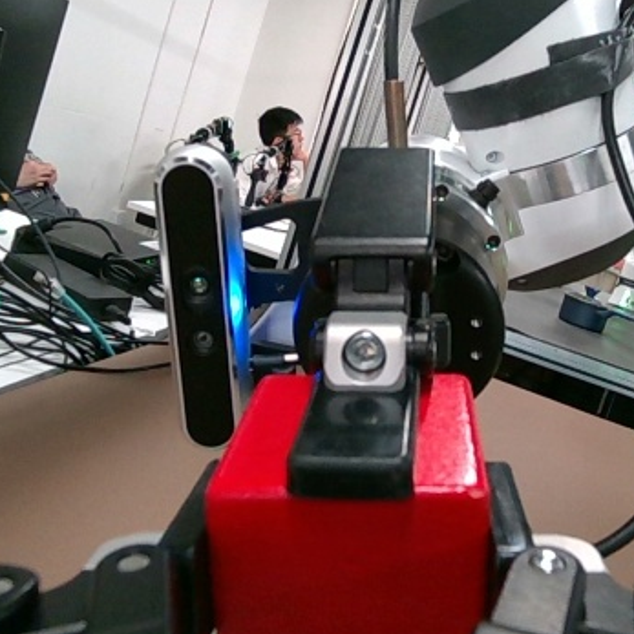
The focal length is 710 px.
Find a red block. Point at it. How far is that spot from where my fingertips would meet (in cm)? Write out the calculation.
Where the fingertips would meet: at (357, 498), depth ≈ 16.4 cm
Red block: at (362, 580), depth ≈ 10.9 cm
Forward = object depth - fingertip depth = 10.9 - 16.4 = -5.5 cm
Right of the fingertips ≈ 0.4 cm
Down from the fingertips ≈ -0.8 cm
Straight-line distance = √(forward² + right² + down²) = √((-5.5)² + 0.4² + (-0.8)²) = 5.6 cm
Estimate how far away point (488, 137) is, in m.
0.344
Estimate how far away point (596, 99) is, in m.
0.330
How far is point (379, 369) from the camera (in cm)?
12.1
